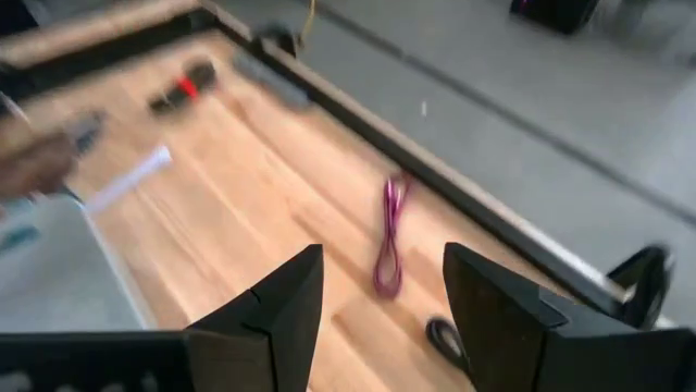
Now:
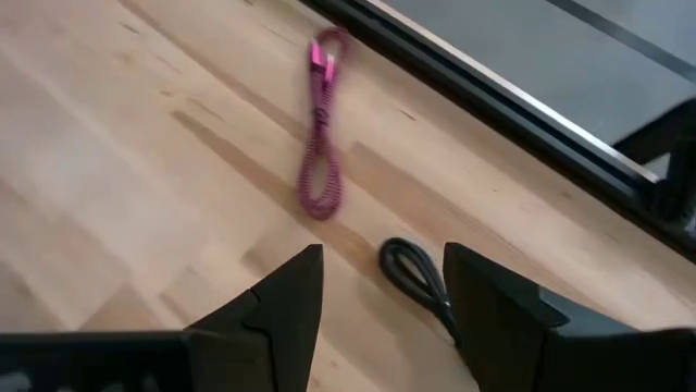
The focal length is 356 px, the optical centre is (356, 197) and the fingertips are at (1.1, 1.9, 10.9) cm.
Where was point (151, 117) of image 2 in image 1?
[279, 217]
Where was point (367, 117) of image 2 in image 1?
[421, 233]
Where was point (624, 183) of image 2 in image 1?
[604, 302]
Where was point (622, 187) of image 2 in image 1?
[602, 305]
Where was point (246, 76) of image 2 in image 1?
[342, 198]
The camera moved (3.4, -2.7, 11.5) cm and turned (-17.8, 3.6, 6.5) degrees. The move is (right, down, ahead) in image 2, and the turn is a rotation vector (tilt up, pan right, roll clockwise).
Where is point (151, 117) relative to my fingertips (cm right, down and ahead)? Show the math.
Match in image 1: (279, 217)
Lens distortion: small
Without the rotation = (279, 217) rotated by (17.8, -3.6, -6.5) degrees = (249, 115)
Disparity in x = 249 - 151 = 98 px
Pixels from centre = 249 - 356 = -107 px
Depth = (focal length · move right - pixels from centre · move ahead) / disparity = (356 · 3.4 - (-107) · 11.5) / 98 = (1210.4 - (-1230.5)) / 98 = 2440.9 / 98 = 24.9 cm
Right of the camera = (x - centre x) · depth / focal length = (151 - 356) · 24.9 / 356 = -14.3 cm
Down from the camera = (y - centre y) · depth / focal length = (117 - 197) · 24.9 / 356 = -5.6 cm
From the fingertips = (right, down, depth) - fingertips = (-14.3, -5.6, 24.9) - (1.1, 1.9, 10.9) = (-15.4, -7.5, 14.0) cm
Between the fingers? no
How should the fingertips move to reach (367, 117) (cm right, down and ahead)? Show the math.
Match in image 1: (421, 233)
Lens distortion: small
Without the rotation = (421, 233) rotated by (17.8, -3.6, -6.5) degrees = (396, 115)
Disparity in x = 396 - 367 = 29 px
Pixels from centre = 396 - 356 = 40 px
Depth = (focal length · move right - pixels from centre · move ahead) / disparity = (356 · 3.4 - 40 · 11.5) / 29 = (1210.4 - 460) / 29 = 750.4 / 29 = 25.9 cm
Right of the camera = (x - centre x) · depth / focal length = (367 - 356) · 25.9 / 356 = 0.8 cm
Down from the camera = (y - centre y) · depth / focal length = (117 - 197) · 25.9 / 356 = -5.8 cm
From the fingertips = (right, down, depth) - fingertips = (0.8, -5.8, 25.9) - (1.1, 1.9, 10.9) = (-0.3, -7.7, 15.0) cm
Between the fingers? no
